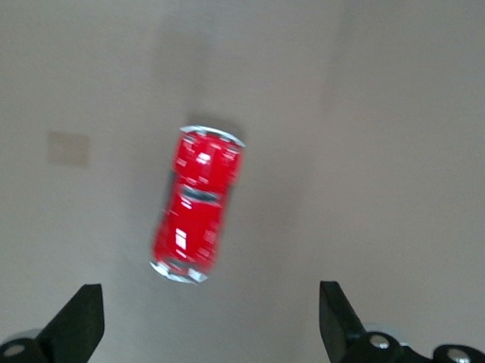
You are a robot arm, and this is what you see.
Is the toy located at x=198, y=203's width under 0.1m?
Yes
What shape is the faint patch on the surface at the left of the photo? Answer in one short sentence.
The patch is roughly square.
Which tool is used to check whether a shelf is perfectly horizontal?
A spirit level
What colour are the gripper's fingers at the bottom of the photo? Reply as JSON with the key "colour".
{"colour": "black"}
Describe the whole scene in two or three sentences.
A shiny red toy car with silver bumpers sits on a plain greyish surface, seen from above. Two black gripper fingers reach in from the bottom corners. A faint tan square patch shows on the surface at the left.
